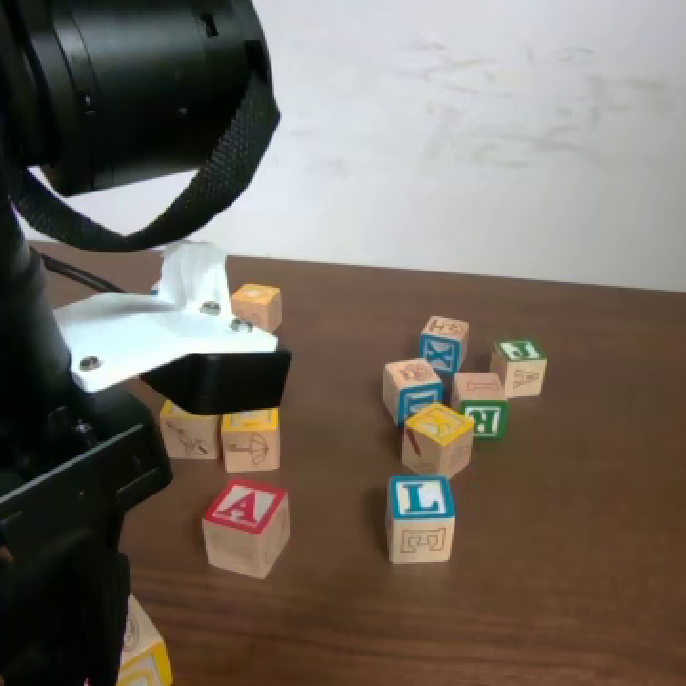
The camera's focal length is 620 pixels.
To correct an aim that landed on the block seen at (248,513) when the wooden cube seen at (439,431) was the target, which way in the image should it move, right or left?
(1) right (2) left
1

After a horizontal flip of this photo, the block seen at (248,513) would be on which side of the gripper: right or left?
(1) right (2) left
1

